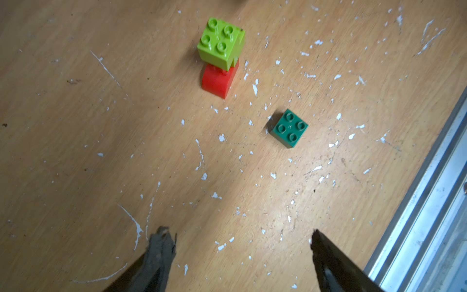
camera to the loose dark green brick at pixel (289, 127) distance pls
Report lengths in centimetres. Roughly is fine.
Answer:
About 19 centimetres.
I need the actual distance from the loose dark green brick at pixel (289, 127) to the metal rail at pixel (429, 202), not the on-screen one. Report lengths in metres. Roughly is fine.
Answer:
About 0.21 metres, straight-line.
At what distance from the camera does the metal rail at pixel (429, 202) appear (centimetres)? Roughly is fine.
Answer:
Its depth is about 21 centimetres.
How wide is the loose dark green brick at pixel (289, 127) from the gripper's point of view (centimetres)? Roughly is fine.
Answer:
3 centimetres or so.
